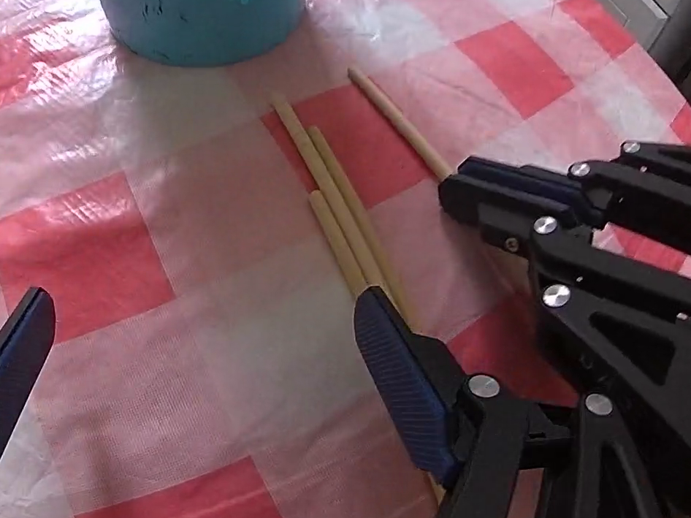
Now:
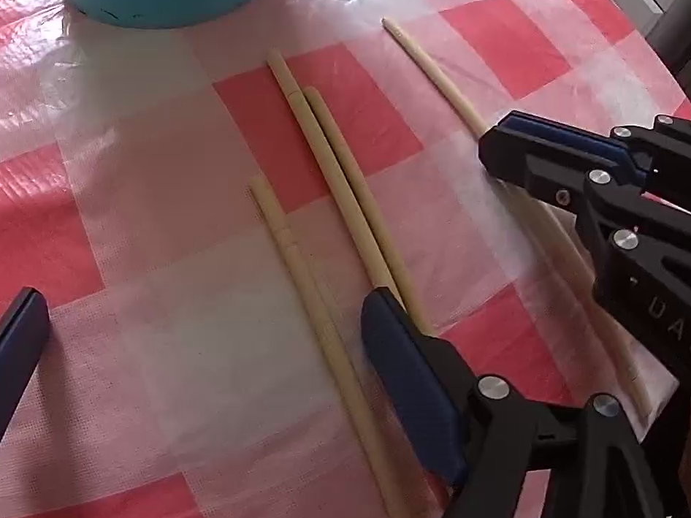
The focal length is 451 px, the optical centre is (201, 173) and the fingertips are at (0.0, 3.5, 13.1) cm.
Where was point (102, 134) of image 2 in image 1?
[165, 164]
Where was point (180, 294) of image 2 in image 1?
[242, 301]
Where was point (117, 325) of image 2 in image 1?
[188, 330]
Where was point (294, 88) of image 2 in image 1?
[327, 120]
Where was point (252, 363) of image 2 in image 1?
[306, 357]
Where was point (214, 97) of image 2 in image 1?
[261, 129]
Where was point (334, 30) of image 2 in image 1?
[361, 65]
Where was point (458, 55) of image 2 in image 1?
[472, 82]
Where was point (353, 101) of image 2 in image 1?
[382, 129]
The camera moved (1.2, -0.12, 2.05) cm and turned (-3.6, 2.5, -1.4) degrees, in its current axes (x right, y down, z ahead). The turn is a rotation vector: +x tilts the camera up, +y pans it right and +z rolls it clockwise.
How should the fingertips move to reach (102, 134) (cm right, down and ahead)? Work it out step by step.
Match in image 1: (165, 164)
Lens distortion: small
Corrected for the turn = (165, 164) rotated by (3.6, -2.5, 1.4) degrees = (146, 134)
Disparity in x = 146 − 102 = 44 px
Pixels from centre = 146 − 201 = -55 px
Depth = (focal length × move right − pixels from centre × move ahead) / disparity = (451 × 1.2 − (-55) × 2.05) / 44 = (541.2 − (-112.75)) / 44 = 653.95 / 44 = 14.9 cm
Right of the camera = (x − centre x) × depth / focal length = (102 − 201) × 14.9 / 451 = -3.3 cm
Down from the camera = (y − centre y) × depth / focal length = (134 − 173) × 14.9 / 451 = -1.3 cm
From the fingertips = (right, down, depth) − fingertips = (-3.3, -1.3, 14.9) − (0.0, 3.5, 13.1) = (-3.3, -4.8, 1.8) cm
Between the fingers? no
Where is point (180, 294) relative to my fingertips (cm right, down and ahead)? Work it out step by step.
Match in image 1: (242, 301)
Lens distortion: small
Corrected for the turn = (242, 301) rotated by (3.6, -2.5, 1.4) degrees = (219, 271)
Disparity in x = 219 − 180 = 39 px
Pixels from centre = 219 − 201 = 18 px
Depth = (focal length × move right − pixels from centre × move ahead) / disparity = (451 × 1.2 − 18 × 2.05) / 39 = (541.2 − 36.9) / 39 = 504.3 / 39 = 12.9 cm
Right of the camera = (x − centre x) × depth / focal length = (180 − 201) × 12.9 / 451 = -0.6 cm
Down from the camera = (y − centre y) × depth / focal length = (294 − 173) × 12.9 / 451 = 3.5 cm
From the fingertips = (right, down, depth) − fingertips = (-0.6, 3.5, 12.9) − (0.0, 3.5, 13.1) = (-0.6, 0.0, -0.2) cm
Between the fingers? yes
